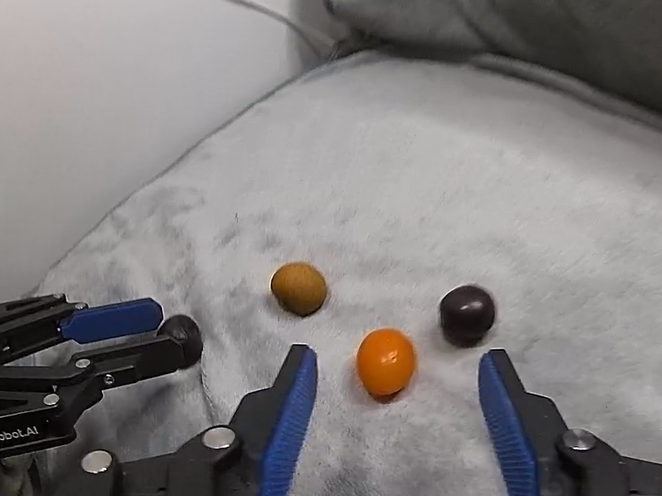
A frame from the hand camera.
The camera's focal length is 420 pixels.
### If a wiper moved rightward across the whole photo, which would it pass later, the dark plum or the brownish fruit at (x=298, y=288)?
The brownish fruit

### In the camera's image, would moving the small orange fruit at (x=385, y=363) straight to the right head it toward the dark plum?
No

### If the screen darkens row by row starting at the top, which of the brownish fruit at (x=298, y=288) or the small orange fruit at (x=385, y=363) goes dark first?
The brownish fruit

